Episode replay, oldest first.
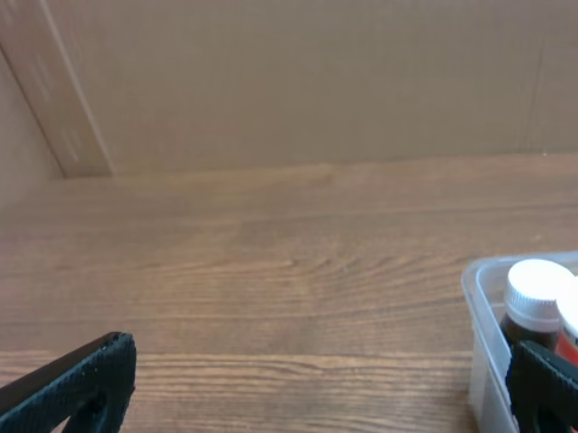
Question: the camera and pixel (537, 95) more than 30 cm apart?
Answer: yep

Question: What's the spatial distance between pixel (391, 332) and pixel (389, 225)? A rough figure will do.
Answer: 16 cm

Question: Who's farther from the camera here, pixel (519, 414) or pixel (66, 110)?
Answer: pixel (66, 110)

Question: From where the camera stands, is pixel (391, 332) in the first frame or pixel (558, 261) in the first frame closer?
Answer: pixel (558, 261) in the first frame

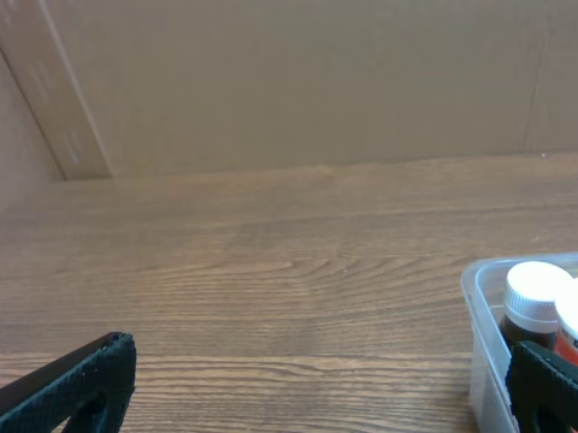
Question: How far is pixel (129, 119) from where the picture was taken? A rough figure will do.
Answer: 61 cm

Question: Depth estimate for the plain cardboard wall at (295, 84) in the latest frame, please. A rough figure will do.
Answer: 55 cm

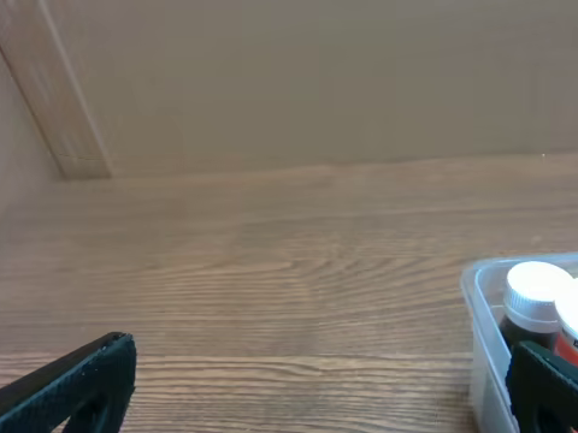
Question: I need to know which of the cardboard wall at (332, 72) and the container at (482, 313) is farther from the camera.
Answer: the cardboard wall

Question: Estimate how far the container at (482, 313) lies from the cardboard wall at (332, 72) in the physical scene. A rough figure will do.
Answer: 43 cm

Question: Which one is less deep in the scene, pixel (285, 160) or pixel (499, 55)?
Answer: pixel (499, 55)

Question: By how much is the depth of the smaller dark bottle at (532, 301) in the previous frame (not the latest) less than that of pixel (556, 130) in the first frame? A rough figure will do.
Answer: 36 cm

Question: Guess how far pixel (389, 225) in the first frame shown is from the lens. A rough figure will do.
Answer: 44 cm

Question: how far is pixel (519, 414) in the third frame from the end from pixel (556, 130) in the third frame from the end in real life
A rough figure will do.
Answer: 58 cm

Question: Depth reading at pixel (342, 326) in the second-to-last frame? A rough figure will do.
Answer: 32 cm

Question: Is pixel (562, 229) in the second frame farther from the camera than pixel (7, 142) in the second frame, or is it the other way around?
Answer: pixel (7, 142) in the second frame

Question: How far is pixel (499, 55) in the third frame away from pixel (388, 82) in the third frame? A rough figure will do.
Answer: 15 cm

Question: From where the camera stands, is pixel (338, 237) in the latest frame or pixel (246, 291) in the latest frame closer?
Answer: pixel (246, 291) in the latest frame

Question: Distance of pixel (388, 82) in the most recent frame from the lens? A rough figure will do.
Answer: 53 cm

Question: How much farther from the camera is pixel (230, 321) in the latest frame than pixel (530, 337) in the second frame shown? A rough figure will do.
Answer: 17 cm

